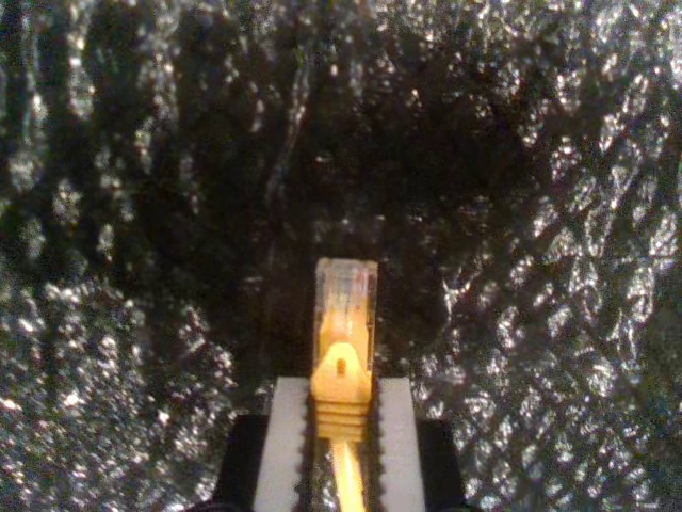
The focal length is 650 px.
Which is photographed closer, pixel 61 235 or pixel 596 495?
pixel 61 235

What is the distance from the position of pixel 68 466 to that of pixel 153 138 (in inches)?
2.88

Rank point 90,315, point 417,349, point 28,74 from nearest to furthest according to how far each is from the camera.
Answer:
1. point 28,74
2. point 90,315
3. point 417,349

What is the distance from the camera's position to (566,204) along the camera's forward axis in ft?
0.412

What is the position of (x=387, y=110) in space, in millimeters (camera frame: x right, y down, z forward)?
(6, -24, 109)

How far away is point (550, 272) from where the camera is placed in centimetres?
13.4

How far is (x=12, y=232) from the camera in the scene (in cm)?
10.7

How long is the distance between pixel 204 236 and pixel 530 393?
8.4 cm

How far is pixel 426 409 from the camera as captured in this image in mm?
148

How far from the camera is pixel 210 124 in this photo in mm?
105

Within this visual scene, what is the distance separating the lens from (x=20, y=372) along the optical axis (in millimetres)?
120

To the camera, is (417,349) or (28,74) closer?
(28,74)

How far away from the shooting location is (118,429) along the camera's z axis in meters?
0.132

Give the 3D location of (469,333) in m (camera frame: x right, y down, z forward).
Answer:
(0.026, 0.017, 0.138)

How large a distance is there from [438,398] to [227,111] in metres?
0.080

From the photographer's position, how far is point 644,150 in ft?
0.401

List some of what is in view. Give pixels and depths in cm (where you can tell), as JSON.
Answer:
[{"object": "black mat", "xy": [554, 321], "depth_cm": 14.1}, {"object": "cable", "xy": [343, 353]}]
